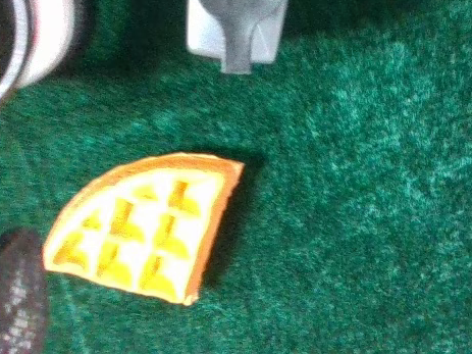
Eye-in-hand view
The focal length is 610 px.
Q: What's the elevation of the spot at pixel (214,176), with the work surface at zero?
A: Its height is 32 millimetres.
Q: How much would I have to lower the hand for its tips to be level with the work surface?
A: I'd estimate 218 millimetres.
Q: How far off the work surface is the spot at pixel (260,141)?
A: Its height is 0 millimetres.
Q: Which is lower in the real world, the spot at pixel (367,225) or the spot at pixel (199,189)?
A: The spot at pixel (367,225) is lower.
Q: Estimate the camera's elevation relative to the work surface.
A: It's 328 millimetres up.
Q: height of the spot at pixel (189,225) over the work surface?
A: It's 33 millimetres up.
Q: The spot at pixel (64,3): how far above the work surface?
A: Its height is 42 millimetres.
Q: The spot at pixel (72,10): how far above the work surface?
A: Its height is 33 millimetres.
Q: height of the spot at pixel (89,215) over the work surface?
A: Its height is 36 millimetres.
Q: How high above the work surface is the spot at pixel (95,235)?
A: It's 36 millimetres up.
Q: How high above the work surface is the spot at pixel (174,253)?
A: Its height is 33 millimetres.
